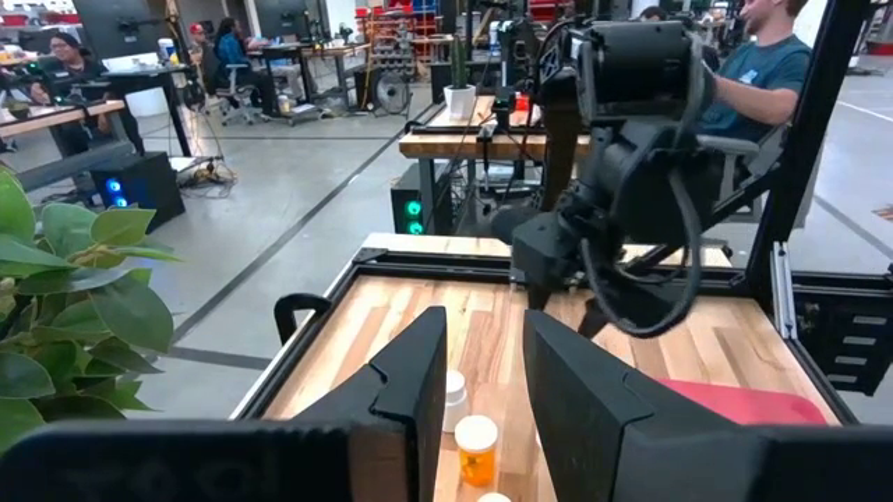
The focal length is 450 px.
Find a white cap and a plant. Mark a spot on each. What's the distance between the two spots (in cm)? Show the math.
White cap: at (476, 427), depth ≈ 48.9 cm
Plant: at (81, 308), depth ≈ 19.5 cm
Difference across the image ≈ 25.0 cm
Depth difference = 48.9 − 19.5 = 29.4 cm
Distance = √(difference across the image² + depth difference²) = √(25.0² + 29.4²) = 38.6 cm
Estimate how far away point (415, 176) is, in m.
2.557
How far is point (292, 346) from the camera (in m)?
0.704
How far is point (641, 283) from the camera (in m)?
0.357
